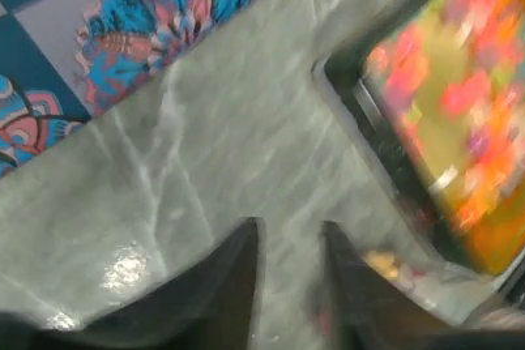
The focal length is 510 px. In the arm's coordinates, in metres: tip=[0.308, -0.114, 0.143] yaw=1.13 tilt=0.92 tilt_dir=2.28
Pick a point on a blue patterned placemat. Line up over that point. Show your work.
Blue patterned placemat: pixel (30, 26)
Where the gripper would land: (178, 187)
Gap right in the image ≈ -0.068 m
Gap up in the image ≈ 0.077 m
Image right, in the arm's axes = (cos(yaw), sin(yaw)) = (cos(1.13), sin(1.13)) = (0.427, 0.904)
Image up, in the arm's axes = (-sin(yaw), cos(yaw)) = (-0.904, 0.427)
Move = gap right × image right + gap up × image up = -0.068 × (0.427, 0.904) + 0.077 × (-0.904, 0.427) = (-0.099, -0.029) m
Goal = tip + move = (0.308, -0.114) + (-0.099, -0.029) = (0.209, -0.143) m
Length of the move = √((-0.099)² + (-0.029)²) = 0.103 m
Lined up to begin with (within 0.02 m)? 0.103 ≥ 0.02, so no
